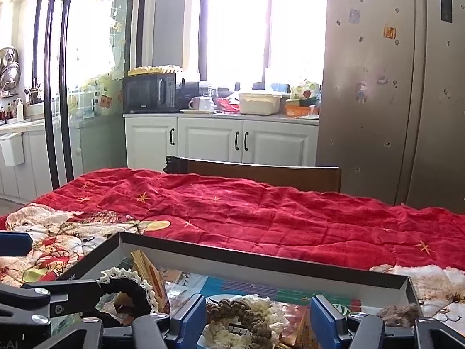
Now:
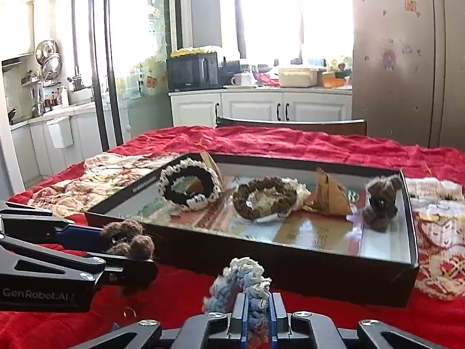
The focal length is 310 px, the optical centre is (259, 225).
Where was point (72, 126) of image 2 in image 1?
[24, 143]
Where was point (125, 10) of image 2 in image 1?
[85, 22]
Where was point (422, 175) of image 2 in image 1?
[420, 260]
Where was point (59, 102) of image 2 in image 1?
[14, 115]
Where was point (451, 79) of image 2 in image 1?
[427, 114]
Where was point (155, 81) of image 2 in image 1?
[110, 101]
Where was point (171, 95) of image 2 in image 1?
[125, 117]
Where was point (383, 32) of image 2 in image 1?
[358, 61]
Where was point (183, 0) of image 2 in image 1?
[146, 14]
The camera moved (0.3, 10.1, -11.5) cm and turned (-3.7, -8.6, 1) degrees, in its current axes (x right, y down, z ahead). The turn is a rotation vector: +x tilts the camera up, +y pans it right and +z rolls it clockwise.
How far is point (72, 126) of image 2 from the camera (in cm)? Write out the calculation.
In image 1: (24, 143)
Lens distortion: too large to triangulate
Estimated depth ≈ 250.1 cm
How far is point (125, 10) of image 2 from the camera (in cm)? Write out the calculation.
In image 1: (85, 22)
Lens distortion: too large to triangulate
Estimated depth ≈ 171.5 cm
